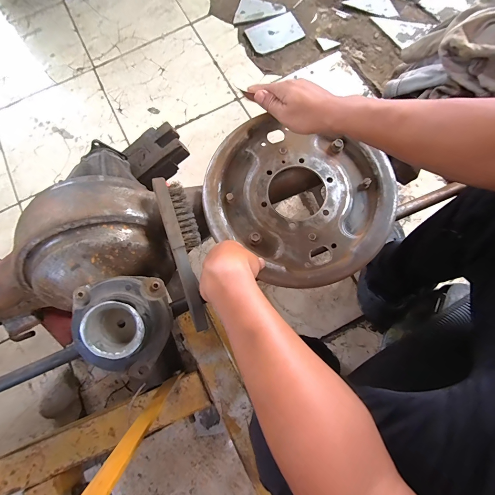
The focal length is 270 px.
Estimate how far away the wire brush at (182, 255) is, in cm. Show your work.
Opposite edges: (158, 178), (204, 331)
True span across the line of sight ≈ 24.1 cm
Apparent span = √((204 − 158)² + (331 − 178)²) = 160 px
Distance = focal length × true span / apparent span = 270 × 24.1 / 160 = 40.7 cm
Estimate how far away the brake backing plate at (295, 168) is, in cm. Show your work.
Opposite edges: (202, 200), (397, 200)
True span across the line of sight ≈ 31.3 cm
Apparent span = 397 − 202 = 195 px
Distance = focal length × true span / apparent span = 270 × 31.3 / 195 = 43.3 cm
